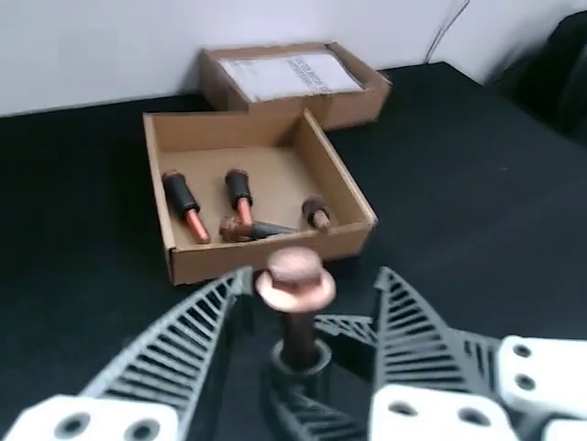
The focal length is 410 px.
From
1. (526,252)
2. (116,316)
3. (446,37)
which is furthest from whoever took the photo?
(446,37)

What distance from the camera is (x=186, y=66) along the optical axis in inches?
18.55

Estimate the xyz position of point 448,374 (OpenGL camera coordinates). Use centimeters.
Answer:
(2.9, -2.9, -7.9)

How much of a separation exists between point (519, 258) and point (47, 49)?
1.476 ft

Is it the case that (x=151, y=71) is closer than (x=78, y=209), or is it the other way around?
(x=78, y=209)

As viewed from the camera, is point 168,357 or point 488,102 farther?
point 488,102

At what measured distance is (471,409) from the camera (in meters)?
0.070

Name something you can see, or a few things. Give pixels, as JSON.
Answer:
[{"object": "copper bolt", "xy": [295, 280]}, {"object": "box", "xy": [160, 197]}, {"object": "black sleeve", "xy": [297, 361]}]

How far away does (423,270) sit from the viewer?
324mm

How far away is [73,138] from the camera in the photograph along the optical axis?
0.387 metres

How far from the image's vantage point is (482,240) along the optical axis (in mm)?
356

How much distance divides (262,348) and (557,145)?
43.3cm

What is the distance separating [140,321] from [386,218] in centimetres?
21.4

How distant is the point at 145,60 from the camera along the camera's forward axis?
0.438 metres

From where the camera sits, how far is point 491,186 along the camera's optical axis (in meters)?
0.414

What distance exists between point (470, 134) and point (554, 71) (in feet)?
1.202

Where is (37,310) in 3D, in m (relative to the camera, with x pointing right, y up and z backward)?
(-0.162, -0.055, -0.261)

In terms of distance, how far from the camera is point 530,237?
367 mm
